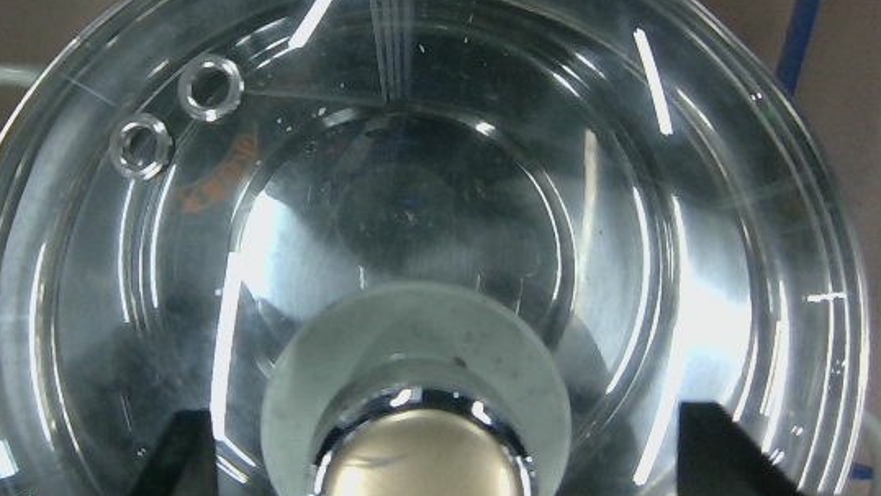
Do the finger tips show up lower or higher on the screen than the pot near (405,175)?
lower
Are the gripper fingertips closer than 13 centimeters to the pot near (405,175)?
yes
